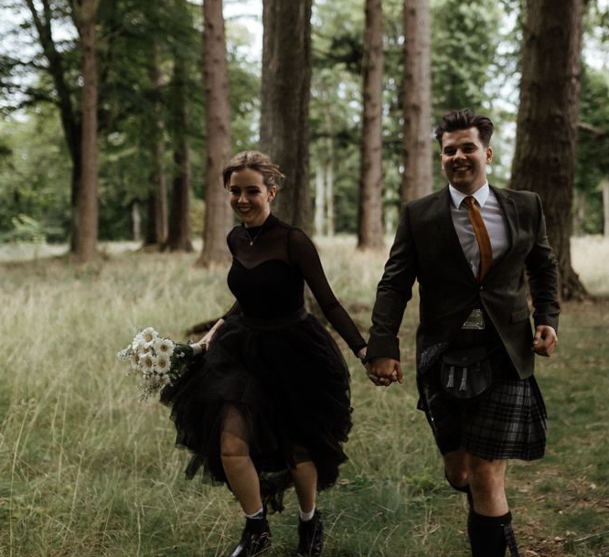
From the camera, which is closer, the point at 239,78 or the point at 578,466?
the point at 578,466

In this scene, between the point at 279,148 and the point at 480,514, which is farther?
the point at 279,148

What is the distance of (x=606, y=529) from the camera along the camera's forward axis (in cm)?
394

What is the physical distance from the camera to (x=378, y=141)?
1901 centimetres

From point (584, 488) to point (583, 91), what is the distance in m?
18.3

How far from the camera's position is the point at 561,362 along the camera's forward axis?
7.80 metres

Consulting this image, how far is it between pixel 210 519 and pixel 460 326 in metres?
1.96

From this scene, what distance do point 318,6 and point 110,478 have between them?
86.5 feet

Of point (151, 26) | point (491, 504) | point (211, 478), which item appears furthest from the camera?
point (151, 26)

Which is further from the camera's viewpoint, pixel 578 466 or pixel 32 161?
pixel 32 161

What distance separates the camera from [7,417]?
5211 mm

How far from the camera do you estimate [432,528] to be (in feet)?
13.2

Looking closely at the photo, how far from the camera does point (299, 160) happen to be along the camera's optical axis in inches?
314

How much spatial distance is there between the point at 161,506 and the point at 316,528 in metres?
1.03

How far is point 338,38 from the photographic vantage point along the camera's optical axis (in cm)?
2118

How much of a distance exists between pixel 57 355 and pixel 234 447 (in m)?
4.22

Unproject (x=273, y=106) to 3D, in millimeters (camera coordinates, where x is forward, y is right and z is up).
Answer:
(7726, -334, 1875)

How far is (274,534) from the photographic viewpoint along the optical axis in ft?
12.8

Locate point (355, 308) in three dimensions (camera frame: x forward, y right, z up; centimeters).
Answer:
(990, 71, -42)

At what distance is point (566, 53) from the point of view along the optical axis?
979cm

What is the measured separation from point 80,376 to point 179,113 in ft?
50.3

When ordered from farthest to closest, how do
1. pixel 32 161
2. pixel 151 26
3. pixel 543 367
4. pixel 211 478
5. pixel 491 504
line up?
pixel 32 161 > pixel 151 26 > pixel 543 367 > pixel 211 478 > pixel 491 504

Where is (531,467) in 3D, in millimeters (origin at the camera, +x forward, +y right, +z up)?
(5086, 1646, -1371)
